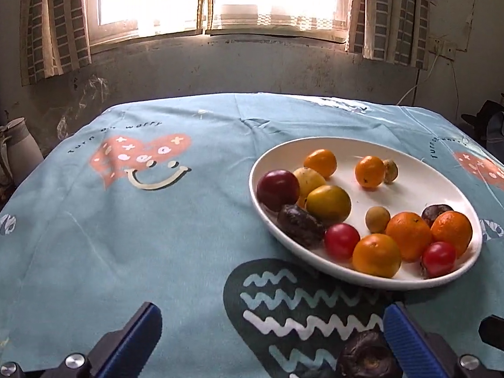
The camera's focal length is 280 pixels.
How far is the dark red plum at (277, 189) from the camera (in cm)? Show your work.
Real size ~ 3.9 cm
Edges: (258, 200), (297, 180)
Size in pixels = sqrt((297 - 258)**2 + (200 - 180)**2) = 44 px
Depth = focal length * real size / size in pixels = 280 * 3.9 / 44 = 24.8 cm
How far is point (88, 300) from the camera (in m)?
0.175
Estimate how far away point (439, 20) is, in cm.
78.3
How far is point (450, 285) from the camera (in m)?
0.211
